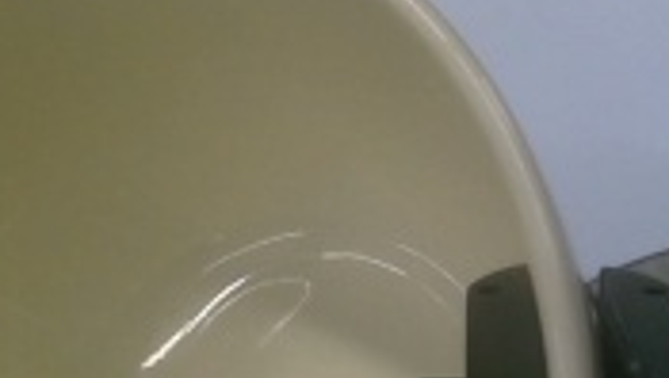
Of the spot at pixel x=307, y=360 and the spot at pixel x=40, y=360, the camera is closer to the spot at pixel x=307, y=360.
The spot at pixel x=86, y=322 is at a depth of 16.2 centimeters.
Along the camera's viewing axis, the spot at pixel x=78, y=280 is 16.2 centimeters out.
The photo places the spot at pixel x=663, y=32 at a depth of 33.7 centimeters.
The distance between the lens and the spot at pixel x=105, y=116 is 14.5 centimeters.
